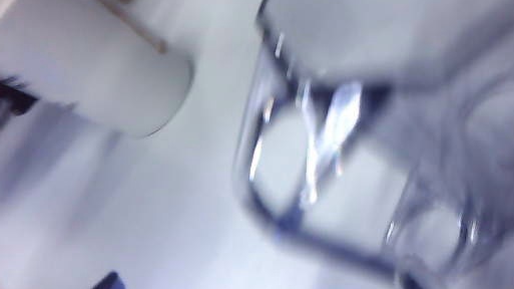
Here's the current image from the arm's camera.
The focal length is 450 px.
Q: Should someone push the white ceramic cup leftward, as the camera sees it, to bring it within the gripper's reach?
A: no
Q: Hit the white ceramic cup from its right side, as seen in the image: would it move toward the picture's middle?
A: no
